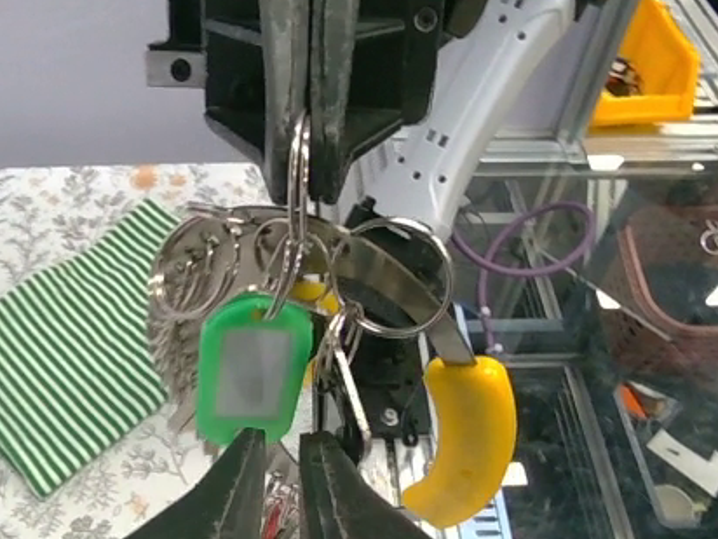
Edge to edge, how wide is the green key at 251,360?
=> Around 0.020 m
